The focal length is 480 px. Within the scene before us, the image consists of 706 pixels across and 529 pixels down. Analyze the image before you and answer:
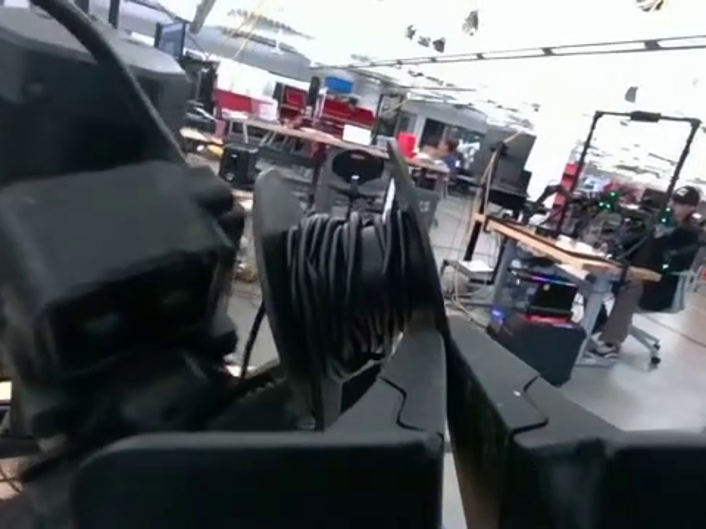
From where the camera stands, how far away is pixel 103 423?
14.3cm

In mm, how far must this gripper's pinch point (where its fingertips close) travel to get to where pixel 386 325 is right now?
17

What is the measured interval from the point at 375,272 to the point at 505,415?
6.1 centimetres

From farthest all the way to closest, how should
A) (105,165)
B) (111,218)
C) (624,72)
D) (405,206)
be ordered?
(624,72) → (105,165) → (111,218) → (405,206)

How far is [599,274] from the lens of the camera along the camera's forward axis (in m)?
2.826

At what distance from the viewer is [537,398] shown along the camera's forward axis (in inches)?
2.55

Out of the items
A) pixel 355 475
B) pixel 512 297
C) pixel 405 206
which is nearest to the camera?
pixel 355 475

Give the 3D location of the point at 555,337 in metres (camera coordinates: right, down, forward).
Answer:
(1.199, 0.430, 2.702)

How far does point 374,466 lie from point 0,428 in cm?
63.7

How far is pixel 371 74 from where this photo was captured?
5.303 metres

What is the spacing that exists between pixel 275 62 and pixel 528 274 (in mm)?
3689

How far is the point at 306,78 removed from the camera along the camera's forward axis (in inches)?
208.12

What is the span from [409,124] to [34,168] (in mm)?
5231

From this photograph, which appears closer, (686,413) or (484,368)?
(484,368)

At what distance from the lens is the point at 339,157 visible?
3926mm

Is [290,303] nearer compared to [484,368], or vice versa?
[484,368]

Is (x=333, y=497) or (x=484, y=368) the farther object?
(x=484, y=368)

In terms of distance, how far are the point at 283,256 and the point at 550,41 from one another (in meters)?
5.251

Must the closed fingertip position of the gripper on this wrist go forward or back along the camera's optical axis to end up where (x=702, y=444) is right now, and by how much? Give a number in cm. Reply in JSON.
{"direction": "back", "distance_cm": 7.6}

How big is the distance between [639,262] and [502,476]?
363.8 centimetres

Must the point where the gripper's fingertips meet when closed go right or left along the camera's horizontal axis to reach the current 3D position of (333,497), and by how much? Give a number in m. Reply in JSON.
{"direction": "left", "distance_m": 0.022}

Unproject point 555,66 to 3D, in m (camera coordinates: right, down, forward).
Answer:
(2.079, -2.030, 4.651)

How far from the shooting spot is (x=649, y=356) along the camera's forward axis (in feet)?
11.555

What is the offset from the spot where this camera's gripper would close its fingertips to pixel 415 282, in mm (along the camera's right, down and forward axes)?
(-5, -13, 8)

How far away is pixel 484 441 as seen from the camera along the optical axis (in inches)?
2.71

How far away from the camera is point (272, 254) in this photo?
121 mm

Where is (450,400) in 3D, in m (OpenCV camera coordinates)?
(0.018, 0.025, 0.086)
